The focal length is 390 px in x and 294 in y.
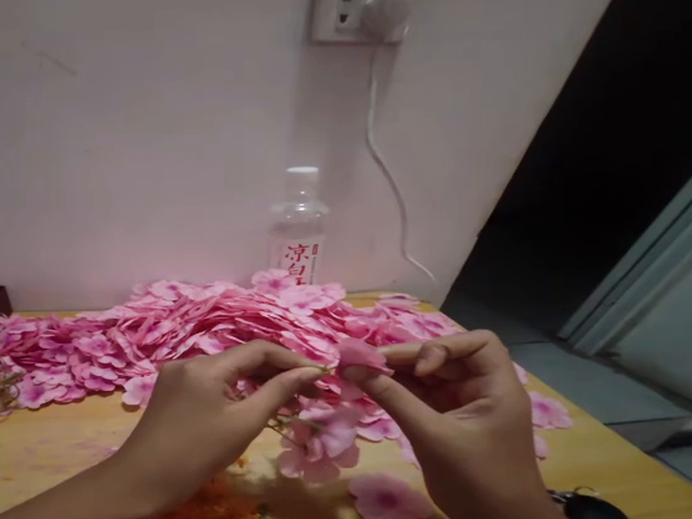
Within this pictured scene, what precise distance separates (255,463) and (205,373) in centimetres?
16.3

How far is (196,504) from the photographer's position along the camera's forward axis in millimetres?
204

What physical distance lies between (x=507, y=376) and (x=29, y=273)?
1.637 ft

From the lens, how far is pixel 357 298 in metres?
0.580

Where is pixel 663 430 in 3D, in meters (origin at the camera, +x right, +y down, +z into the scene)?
(0.913, 0.692, 1.417)

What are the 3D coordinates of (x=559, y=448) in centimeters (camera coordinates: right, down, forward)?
(16.0, 19.3, 33.5)

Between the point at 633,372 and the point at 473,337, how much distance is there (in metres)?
1.652

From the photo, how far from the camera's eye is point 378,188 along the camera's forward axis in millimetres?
529

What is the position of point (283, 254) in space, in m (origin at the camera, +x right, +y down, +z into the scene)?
(-0.068, -0.008, 0.444)

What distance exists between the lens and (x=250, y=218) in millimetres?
484

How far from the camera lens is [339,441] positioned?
0.200 metres

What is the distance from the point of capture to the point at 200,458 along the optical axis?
0.144 meters

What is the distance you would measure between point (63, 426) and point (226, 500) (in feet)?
0.525

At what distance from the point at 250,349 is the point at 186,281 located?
0.329m

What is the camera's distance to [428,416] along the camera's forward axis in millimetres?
184

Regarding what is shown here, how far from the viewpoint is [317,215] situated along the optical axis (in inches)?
17.52

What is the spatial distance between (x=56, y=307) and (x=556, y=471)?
542 millimetres

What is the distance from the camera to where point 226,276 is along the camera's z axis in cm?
49.8
